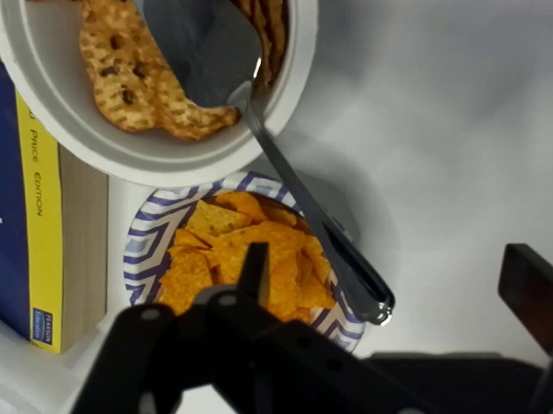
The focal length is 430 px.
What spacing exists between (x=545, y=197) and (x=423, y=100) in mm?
85

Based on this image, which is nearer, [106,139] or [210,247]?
[106,139]

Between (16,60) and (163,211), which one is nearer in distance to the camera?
(16,60)

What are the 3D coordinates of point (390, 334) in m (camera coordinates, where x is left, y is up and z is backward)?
(-0.075, -0.085, -0.281)

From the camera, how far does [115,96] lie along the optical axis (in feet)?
0.740

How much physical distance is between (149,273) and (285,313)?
0.292 feet

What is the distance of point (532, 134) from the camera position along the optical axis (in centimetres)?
21.9

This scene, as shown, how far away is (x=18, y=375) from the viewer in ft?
0.925

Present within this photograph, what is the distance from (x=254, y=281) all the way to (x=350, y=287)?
0.066 metres

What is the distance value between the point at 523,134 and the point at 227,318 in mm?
192

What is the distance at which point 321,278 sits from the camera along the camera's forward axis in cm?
26.7

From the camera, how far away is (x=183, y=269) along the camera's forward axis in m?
0.274

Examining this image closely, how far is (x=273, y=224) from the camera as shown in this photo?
24.5 cm

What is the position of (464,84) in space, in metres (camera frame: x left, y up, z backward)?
(-0.098, 0.064, -0.219)

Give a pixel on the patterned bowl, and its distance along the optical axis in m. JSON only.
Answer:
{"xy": [142, 254], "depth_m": 0.267}

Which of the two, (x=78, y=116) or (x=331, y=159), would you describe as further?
(x=331, y=159)

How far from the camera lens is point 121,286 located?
1.065 feet

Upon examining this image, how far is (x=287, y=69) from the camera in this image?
0.625 feet
